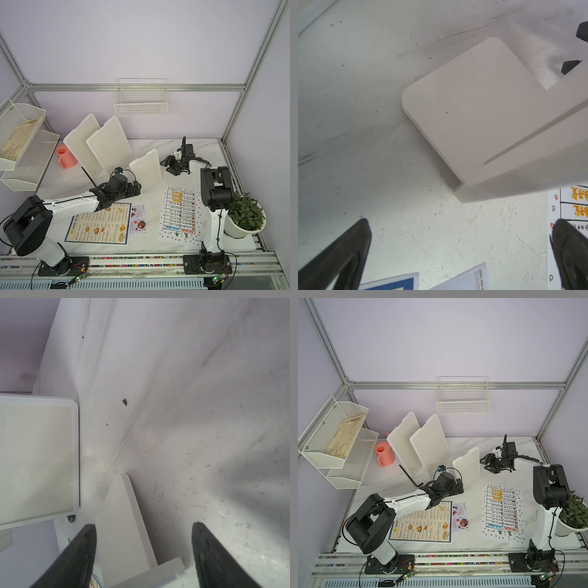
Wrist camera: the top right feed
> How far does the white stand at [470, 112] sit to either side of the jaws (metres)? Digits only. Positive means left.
-0.006
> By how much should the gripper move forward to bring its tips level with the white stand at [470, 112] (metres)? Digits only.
0.119
